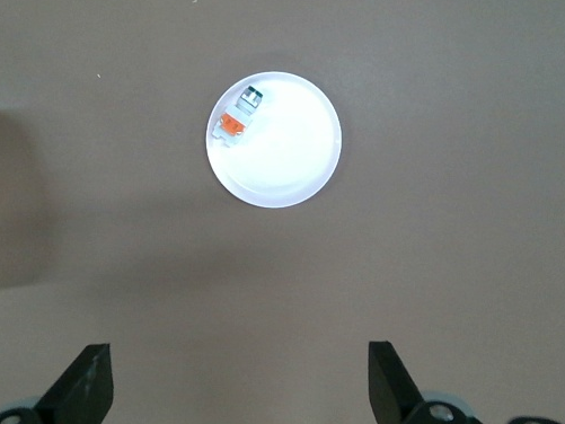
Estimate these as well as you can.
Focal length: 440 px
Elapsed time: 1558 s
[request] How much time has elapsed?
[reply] 1558 s
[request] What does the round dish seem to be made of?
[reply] It seems to be made of smooth white plastic or ceramic.
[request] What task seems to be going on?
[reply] The gripper seems to be picking up a small item or placing it on a dish.
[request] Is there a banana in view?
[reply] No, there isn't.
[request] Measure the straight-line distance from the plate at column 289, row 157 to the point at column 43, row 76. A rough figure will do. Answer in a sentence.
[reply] Measured in 3D, the distance from the plate at column 289, row 157 to the point at column 43, row 76 is 361 mm.
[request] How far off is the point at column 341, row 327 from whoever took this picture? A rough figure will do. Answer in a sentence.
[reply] From the viewpoint of this photo, the point at column 341, row 327 is 655 mm away.
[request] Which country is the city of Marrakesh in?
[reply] Morocco
